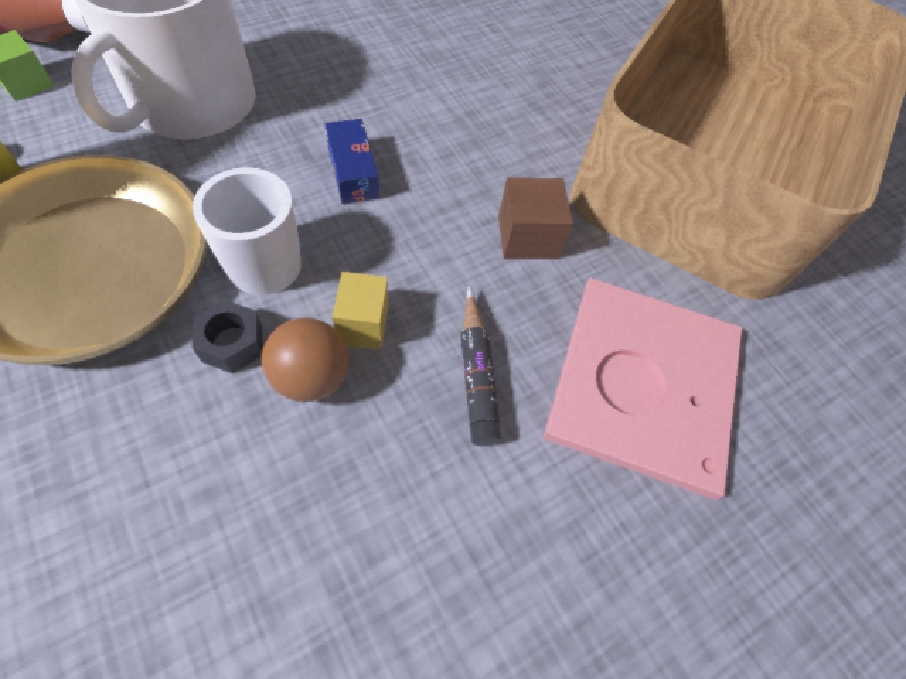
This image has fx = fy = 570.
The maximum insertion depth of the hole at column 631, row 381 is 0.5 cm.
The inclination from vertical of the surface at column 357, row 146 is 90°.
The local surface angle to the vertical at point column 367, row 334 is 0°.
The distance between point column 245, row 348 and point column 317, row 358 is 5.0 cm.
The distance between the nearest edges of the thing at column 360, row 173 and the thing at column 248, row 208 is 4.1 cm.
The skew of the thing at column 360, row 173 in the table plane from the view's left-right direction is 74°.
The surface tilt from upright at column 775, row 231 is 0°.
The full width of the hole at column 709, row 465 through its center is 0.8 cm.
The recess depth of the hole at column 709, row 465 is 0.3 cm.
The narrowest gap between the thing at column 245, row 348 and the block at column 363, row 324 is 4.0 cm.
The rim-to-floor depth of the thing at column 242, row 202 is 4.9 cm.
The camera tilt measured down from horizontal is 61°.
